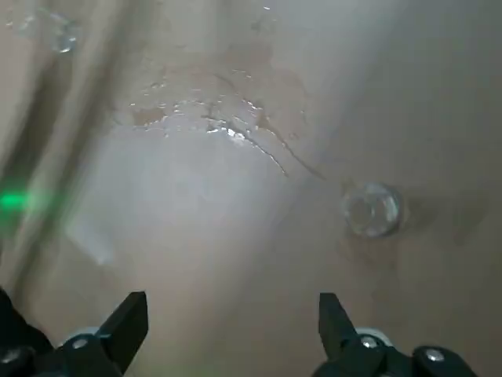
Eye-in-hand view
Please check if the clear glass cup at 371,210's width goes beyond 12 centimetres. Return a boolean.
false
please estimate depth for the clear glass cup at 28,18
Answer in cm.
92.4 centimetres
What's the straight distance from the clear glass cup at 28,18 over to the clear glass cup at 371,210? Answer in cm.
112.3 centimetres
